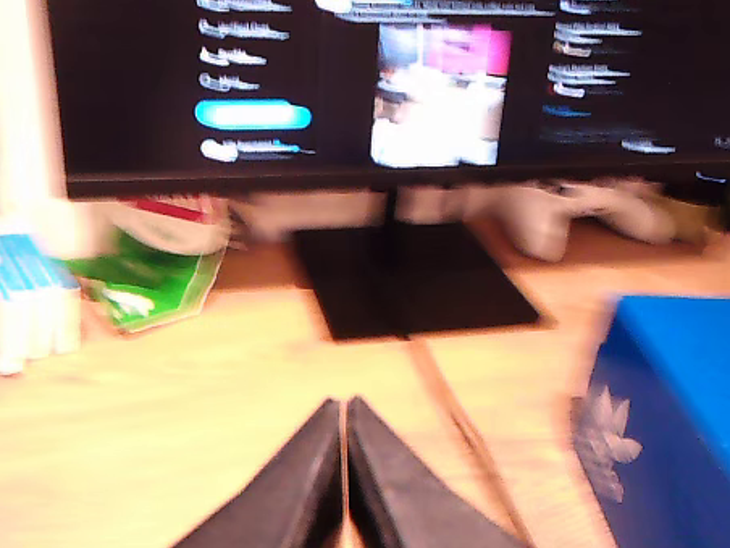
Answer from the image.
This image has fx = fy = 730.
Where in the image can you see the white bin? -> I don't see any white bin in this image.
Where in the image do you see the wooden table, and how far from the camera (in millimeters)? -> column 147, row 446, 440 mm
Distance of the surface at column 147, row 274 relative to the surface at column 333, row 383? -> around 190 mm
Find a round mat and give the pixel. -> I can't see the round mat here.
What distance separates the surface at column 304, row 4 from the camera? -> around 471 mm
